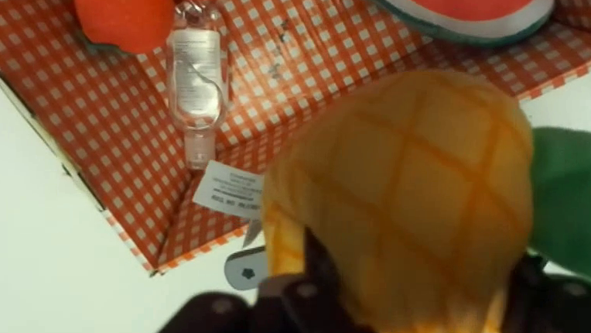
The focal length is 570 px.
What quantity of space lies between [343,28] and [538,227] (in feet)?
0.74

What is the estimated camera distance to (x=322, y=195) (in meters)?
0.14

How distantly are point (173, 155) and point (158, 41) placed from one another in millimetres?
72

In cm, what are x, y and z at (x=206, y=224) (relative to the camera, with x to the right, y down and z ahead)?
(-5.0, 3.3, 31.5)

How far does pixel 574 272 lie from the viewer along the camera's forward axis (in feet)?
0.45

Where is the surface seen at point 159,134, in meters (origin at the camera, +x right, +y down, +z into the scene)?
(-0.084, -0.020, 0.354)

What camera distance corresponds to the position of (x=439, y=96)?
0.15 metres

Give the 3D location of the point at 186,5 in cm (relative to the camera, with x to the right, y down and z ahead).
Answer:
(-6.4, -9.3, 33.4)

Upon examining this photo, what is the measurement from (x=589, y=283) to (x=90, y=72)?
28.0 centimetres

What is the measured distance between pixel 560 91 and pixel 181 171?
0.24m

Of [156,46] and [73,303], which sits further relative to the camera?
[73,303]

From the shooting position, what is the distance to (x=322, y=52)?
0.35 m

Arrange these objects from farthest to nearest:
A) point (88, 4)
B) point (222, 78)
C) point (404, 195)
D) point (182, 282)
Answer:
point (182, 282)
point (222, 78)
point (88, 4)
point (404, 195)

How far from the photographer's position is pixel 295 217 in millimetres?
149

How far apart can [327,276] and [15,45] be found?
0.753 feet

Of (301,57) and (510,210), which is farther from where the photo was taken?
(301,57)

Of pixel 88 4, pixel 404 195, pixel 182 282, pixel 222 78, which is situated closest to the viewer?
pixel 404 195

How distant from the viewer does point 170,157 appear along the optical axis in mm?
355

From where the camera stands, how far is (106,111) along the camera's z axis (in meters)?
0.32

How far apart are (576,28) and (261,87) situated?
0.18 m

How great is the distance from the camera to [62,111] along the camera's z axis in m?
0.30

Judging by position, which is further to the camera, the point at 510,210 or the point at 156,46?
the point at 156,46

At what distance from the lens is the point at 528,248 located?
145mm
